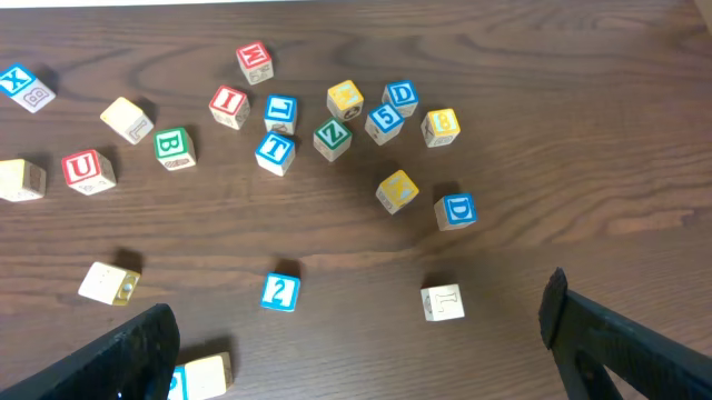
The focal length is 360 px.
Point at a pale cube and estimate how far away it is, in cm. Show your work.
Pixel: (443, 301)
Edges: (439, 286), (445, 319)
Size in pixels = √((445 - 439)² + (319 - 286)²) = 34 px
True size ≈ 3.0 cm
Distance = focal length × true size / size in pixels = 360 × 3.0 / 34 = 31.8 cm
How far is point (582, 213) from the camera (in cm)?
41.4
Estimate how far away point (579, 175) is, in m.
0.429
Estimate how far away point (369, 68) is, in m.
0.444
